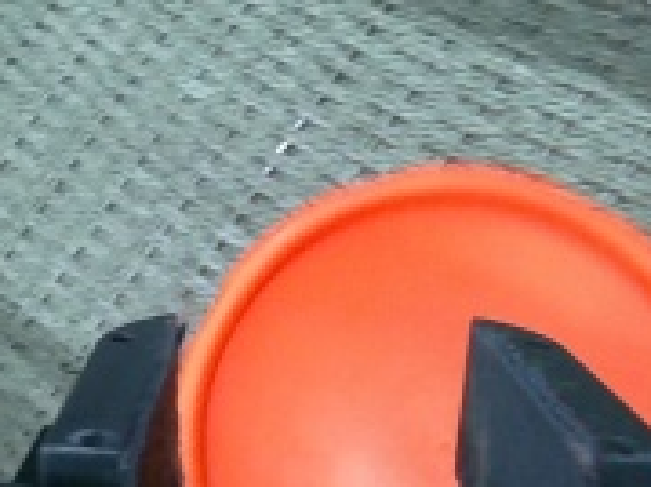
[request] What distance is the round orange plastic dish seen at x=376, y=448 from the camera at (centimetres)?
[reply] 20.4 cm
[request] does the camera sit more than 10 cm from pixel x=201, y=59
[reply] yes
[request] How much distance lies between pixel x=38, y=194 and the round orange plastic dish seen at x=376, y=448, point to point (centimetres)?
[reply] 17.0 cm
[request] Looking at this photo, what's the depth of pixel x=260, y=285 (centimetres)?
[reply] 22.0 cm
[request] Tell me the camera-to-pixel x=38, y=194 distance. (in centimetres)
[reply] 29.6 cm
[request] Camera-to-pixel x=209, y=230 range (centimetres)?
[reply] 27.6 cm
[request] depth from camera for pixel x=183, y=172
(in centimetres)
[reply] 28.7 cm
